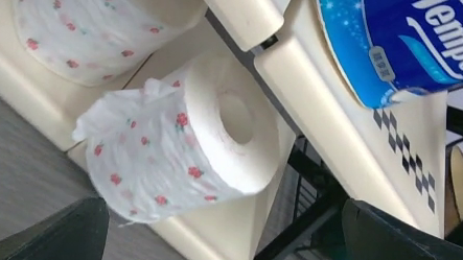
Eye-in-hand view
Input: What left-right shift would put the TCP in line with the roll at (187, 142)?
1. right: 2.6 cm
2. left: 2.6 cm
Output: 2
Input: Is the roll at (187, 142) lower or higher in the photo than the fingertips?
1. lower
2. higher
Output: 2
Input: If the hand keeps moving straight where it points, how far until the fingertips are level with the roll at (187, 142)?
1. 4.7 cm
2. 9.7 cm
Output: 2
